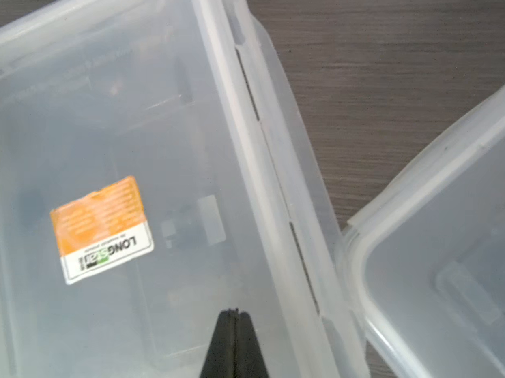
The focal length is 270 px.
Q: If each half of the frame held a separate inventory, which half's inventory, right or left, would contain the lid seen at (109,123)?
A: Left.
Q: When the lid is dragged toward the photo's centre, which side of it trails, right or left?
A: Left.
